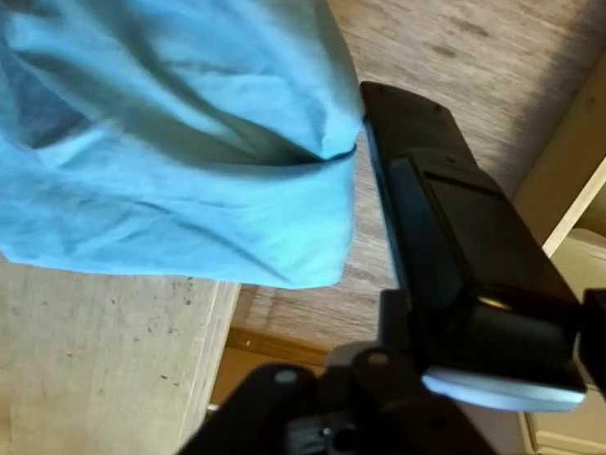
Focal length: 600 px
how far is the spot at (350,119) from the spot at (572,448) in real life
around 64.6cm
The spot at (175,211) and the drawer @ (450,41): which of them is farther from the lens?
the drawer @ (450,41)
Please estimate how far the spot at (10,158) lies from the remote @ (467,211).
around 21.9cm
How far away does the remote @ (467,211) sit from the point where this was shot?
around 18.2cm
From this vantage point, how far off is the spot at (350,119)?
around 25.7cm
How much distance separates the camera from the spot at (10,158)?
around 29.9cm
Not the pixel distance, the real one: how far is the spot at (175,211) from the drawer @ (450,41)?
around 24.0cm
